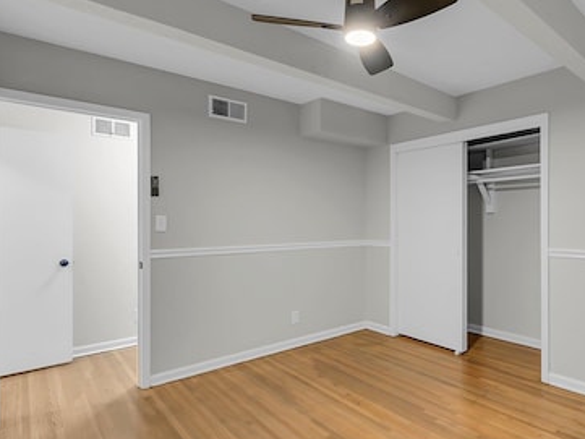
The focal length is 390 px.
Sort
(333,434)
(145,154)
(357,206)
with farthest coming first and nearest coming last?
(357,206) > (145,154) > (333,434)

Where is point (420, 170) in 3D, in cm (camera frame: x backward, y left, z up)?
(-394, -138, 51)

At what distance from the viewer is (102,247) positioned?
4.12 metres

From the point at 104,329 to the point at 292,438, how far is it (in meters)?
2.52

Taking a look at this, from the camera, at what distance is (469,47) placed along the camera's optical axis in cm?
253

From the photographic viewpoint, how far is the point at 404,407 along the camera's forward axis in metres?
2.59

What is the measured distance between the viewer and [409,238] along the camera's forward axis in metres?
4.06

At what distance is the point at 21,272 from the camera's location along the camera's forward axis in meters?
3.70

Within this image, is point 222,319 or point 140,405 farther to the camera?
point 222,319

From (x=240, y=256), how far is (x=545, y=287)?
8.62 ft

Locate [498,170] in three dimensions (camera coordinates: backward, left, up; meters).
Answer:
(-3.42, -1.97, 0.46)

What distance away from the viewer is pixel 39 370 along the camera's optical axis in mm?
3708

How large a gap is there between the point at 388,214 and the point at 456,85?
1.60 meters

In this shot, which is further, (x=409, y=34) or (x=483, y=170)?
(x=483, y=170)

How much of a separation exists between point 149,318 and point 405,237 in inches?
100

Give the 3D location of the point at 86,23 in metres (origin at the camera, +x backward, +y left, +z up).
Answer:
(-2.58, 1.17, 1.16)

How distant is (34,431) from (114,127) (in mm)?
2661

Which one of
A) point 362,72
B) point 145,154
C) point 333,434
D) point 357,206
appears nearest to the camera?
point 333,434

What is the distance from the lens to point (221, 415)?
2684 millimetres

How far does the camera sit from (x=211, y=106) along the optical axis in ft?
11.5

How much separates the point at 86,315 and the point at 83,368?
53 cm

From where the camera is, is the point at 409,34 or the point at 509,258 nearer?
the point at 409,34

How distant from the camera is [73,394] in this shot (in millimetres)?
3167
